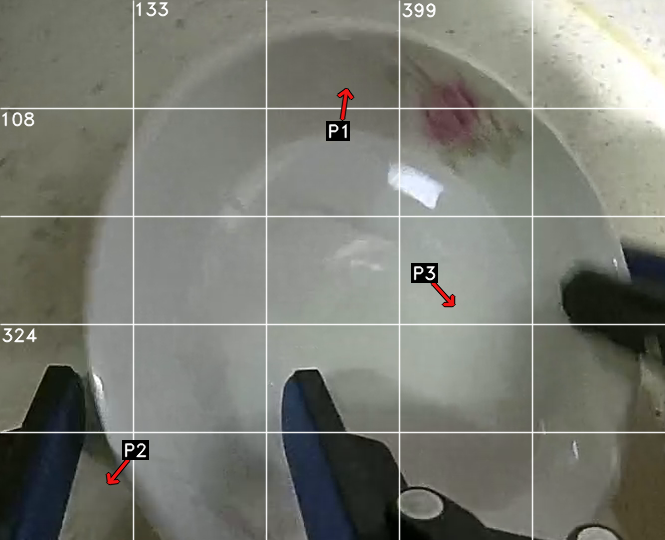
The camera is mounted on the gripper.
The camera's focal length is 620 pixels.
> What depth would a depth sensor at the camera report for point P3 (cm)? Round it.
15 cm
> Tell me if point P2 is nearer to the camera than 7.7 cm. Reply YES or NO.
NO
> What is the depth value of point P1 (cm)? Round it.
14 cm
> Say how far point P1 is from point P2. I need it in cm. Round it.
10 cm
